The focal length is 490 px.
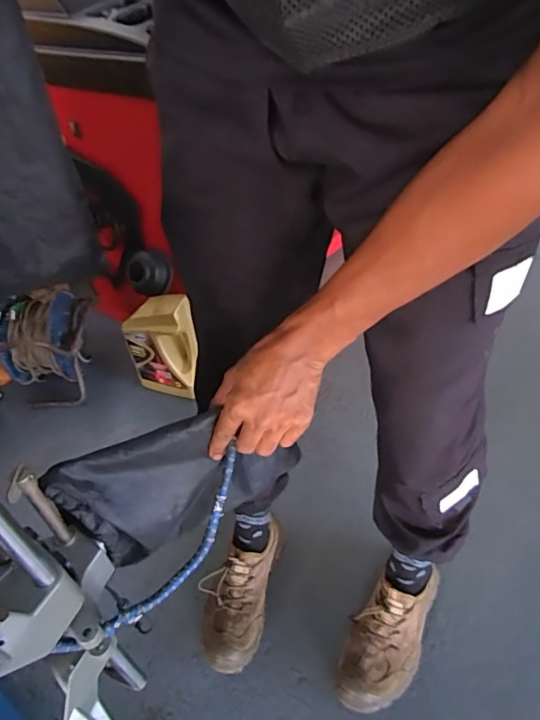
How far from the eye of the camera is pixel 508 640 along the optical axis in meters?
0.881

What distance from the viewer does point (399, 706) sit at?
773mm

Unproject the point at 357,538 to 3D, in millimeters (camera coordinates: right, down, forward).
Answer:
(178, 363, 980)

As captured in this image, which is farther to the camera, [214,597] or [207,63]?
[214,597]

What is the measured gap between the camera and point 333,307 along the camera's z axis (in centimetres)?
42.9

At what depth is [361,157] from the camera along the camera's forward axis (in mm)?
391

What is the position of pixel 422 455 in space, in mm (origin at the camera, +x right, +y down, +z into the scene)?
(167, 105, 540)

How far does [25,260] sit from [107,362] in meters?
0.874

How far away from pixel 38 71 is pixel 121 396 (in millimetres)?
954

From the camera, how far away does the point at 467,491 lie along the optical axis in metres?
0.628

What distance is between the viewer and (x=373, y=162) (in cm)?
39.1

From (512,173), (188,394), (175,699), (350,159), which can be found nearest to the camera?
(512,173)

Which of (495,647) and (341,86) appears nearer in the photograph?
(341,86)

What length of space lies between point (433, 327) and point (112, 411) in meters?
1.054

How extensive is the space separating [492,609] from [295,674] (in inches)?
16.09

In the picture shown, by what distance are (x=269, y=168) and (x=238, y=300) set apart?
0.452ft

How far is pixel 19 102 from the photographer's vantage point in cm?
48.1

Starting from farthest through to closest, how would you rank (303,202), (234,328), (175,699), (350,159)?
(175,699) → (234,328) → (303,202) → (350,159)

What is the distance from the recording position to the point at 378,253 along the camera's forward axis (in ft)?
1.304

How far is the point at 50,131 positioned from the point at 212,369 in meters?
0.295

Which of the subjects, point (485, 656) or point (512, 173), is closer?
point (512, 173)

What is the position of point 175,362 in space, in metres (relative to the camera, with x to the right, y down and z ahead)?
(-0.237, 0.008, 1.228)

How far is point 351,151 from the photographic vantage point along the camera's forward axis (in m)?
0.391
